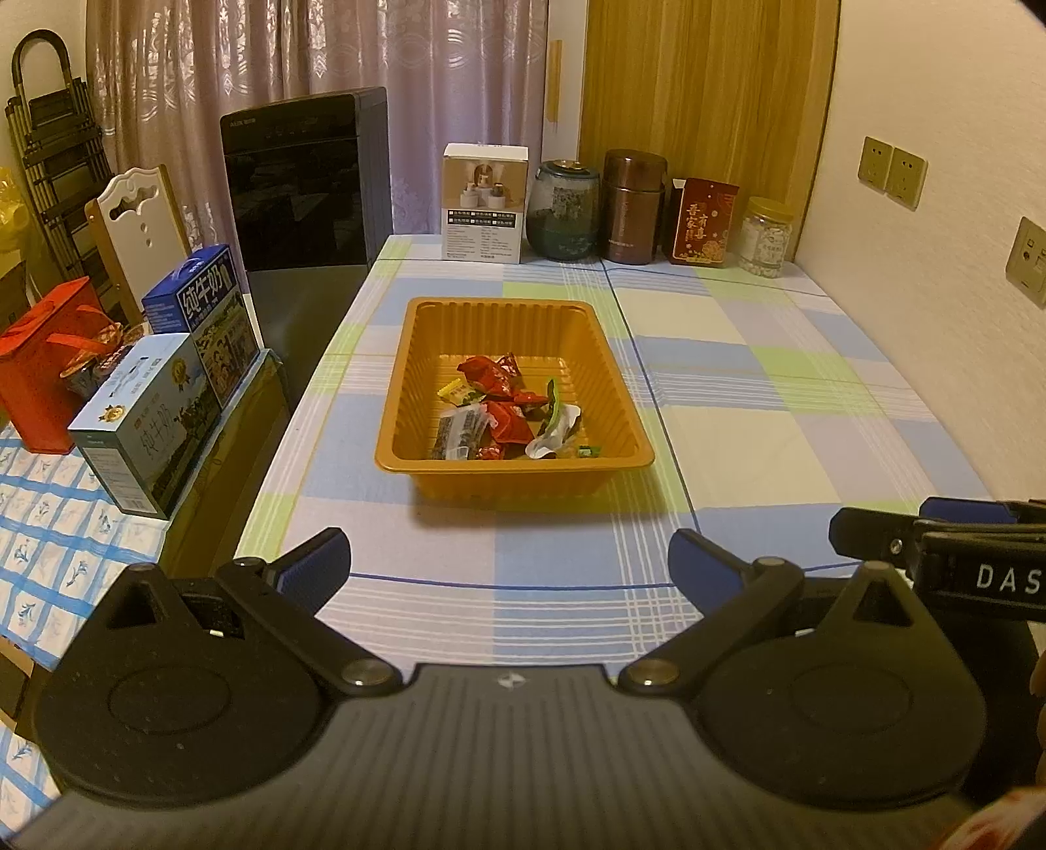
Could you tell me whether the orange tray would fit into a gap 0.3 metres wide?
Answer: yes
How much distance separates the camera from the red snack packet at 510,426? Tell me briefly.
Answer: Close to 0.450 metres.
Measure the white box at 484,178 to the orange tray at 557,340, straight line. Tell me briefly.
Answer: 0.318 metres
Along the viewing direction, how far away is the white box at 484,178? Answer in a sentence.
Answer: The camera is 0.700 metres from the white box at 484,178.
I'm trying to tell which is farther from the camera, the brown canister or the orange tray. Answer in a sentence.
Answer: The brown canister is deeper.
